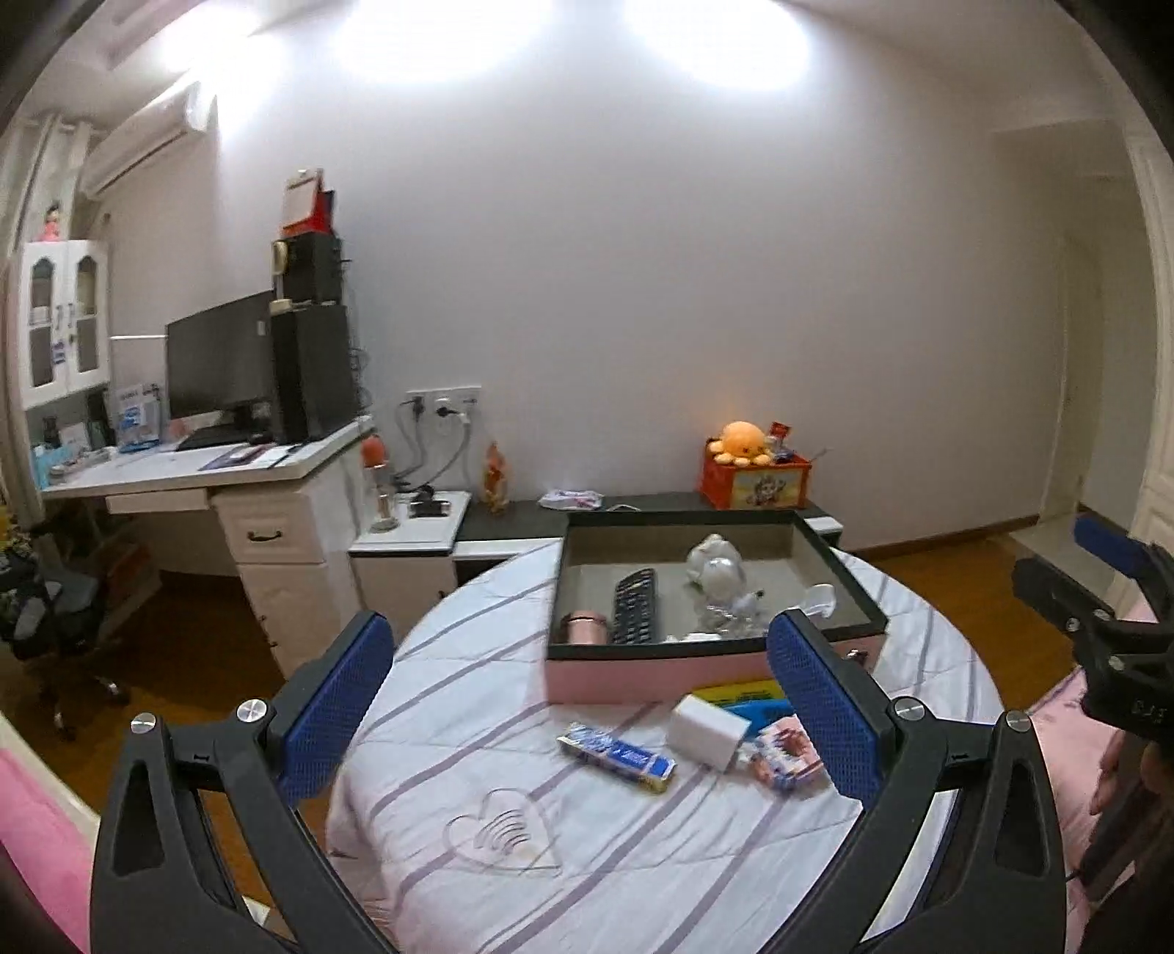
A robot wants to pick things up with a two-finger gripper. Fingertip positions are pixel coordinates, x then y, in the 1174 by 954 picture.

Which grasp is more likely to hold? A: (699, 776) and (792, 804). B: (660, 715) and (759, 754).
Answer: B

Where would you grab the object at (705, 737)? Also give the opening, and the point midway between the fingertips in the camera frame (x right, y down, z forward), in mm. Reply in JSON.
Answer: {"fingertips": [[664, 724], [747, 758]], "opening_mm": 65, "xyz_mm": [88, 174, 259]}

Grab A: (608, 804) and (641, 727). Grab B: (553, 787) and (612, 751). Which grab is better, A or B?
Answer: A

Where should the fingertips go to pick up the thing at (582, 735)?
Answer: [[599, 780], [630, 738]]

